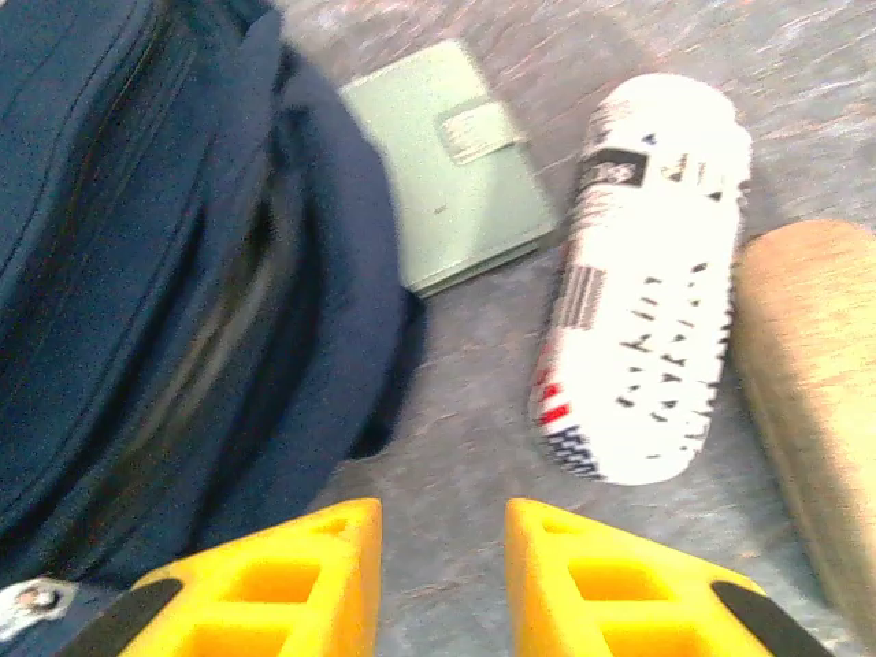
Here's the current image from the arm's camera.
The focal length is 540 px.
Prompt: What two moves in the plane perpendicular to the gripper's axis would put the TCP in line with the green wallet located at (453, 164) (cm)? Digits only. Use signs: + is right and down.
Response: 0.4, -3.5

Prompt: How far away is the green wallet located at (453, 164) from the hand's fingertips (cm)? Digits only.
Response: 16.4

